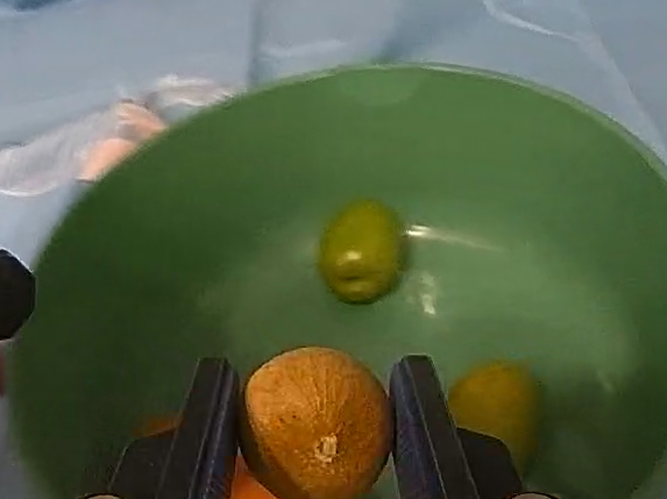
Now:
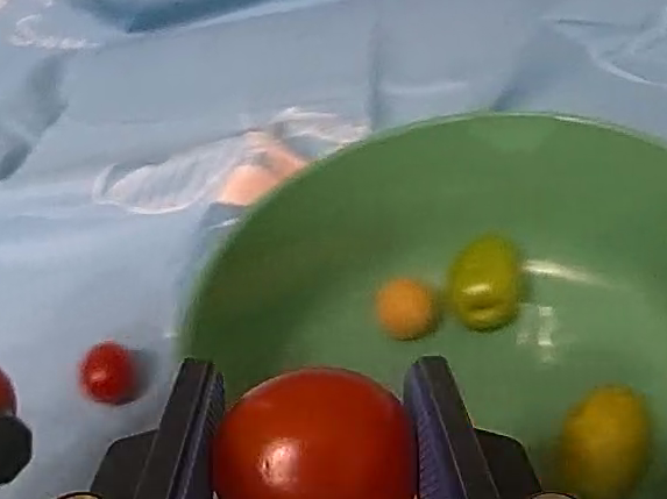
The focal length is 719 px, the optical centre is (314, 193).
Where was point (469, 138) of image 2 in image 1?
[333, 95]
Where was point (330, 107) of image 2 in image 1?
[207, 73]
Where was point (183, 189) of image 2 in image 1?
[52, 167]
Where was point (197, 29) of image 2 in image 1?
[84, 2]
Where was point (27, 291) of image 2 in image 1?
out of view
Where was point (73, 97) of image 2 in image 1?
out of view
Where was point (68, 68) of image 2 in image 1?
out of view
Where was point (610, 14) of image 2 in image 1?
out of view
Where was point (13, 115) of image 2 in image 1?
out of view
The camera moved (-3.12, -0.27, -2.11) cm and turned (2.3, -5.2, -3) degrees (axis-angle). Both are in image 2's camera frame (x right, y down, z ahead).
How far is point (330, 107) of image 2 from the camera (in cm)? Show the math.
Match in image 1: (207, 73)
Lens distortion: small
Corrected for the turn = (207, 73) rotated by (-2.3, 5.2, 3) degrees = (279, 100)
Parallax in x = 279 - 330 = -51 px
Pixels from centre = 279 - 314 = -35 px
Depth = (focal length * move right - pixels from centre * move ahead) / parallax = (719 * (-3.12) - (-35) * (-2.11)) / (-51) = (-2243.28 - 73.85) / (-51) = -2317.13 / (-51) = 45.4 cm
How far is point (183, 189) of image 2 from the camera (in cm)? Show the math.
Match in image 1: (52, 167)
Lens distortion: too large to triangulate
Depth: about 38.9 cm
